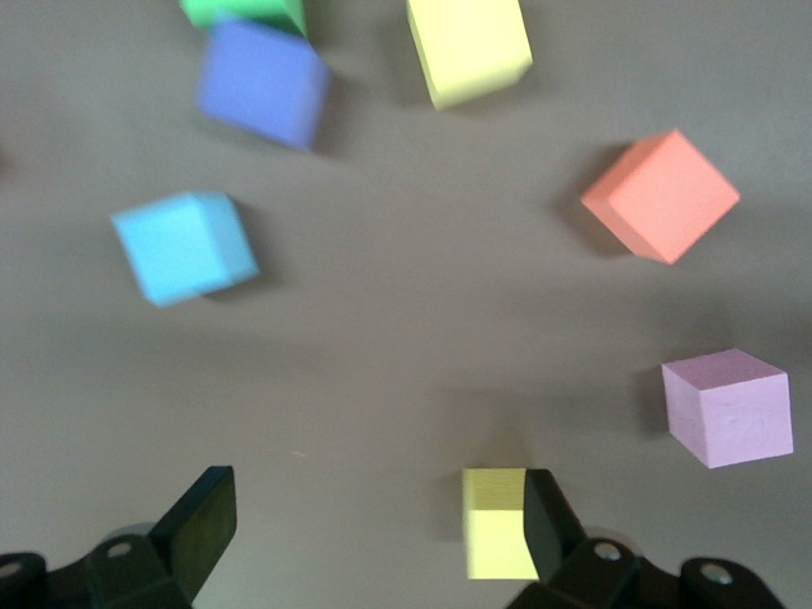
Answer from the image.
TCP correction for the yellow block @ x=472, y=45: Right: 0.048 meters, up: 0.212 meters
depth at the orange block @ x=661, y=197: 0.316 meters
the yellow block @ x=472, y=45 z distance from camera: 0.299 meters
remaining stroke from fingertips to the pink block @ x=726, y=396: 0.182 meters
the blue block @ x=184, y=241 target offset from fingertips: Left: 0.142 meters, up: 0.093 meters, forward: 0.174 meters
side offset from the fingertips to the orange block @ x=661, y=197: Right: 0.173 meters
